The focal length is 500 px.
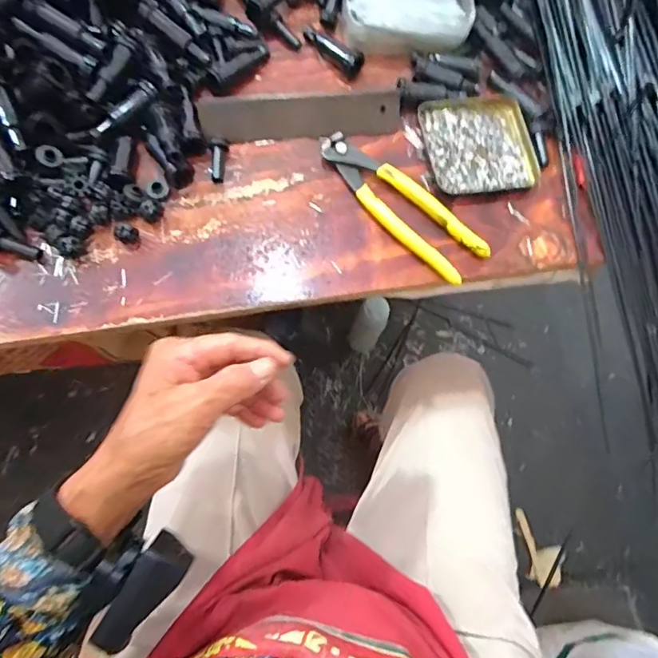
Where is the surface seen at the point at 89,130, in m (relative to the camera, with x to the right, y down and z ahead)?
(-0.198, -0.163, 0.409)

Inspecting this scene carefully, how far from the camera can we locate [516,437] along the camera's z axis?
1.102 meters

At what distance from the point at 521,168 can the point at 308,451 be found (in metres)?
0.766

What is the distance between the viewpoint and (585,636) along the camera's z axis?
0.790m

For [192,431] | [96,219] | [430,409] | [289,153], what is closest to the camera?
[192,431]

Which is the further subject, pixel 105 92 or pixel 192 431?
pixel 105 92

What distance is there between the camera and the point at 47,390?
3.529 feet

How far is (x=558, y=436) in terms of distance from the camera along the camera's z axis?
109.4 centimetres

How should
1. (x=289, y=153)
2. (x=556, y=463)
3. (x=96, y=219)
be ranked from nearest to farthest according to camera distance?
(x=96, y=219) → (x=289, y=153) → (x=556, y=463)

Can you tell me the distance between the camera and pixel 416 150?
0.451 m

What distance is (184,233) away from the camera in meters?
0.413

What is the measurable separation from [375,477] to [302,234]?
290 mm

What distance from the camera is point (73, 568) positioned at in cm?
29.8

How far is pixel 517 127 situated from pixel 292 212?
22.9 cm

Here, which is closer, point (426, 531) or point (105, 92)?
point (105, 92)

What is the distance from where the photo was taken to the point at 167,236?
16.22 inches

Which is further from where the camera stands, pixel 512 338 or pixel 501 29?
pixel 512 338

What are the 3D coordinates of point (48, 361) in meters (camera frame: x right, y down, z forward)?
(-0.535, 0.062, 0.948)

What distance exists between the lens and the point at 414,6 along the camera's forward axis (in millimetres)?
483

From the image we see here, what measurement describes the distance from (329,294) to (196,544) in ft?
0.858

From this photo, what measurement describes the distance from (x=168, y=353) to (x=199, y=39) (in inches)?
12.10

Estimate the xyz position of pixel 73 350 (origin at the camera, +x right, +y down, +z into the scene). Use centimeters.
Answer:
(-49.6, 4.3, 96.3)

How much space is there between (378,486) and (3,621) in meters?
0.355
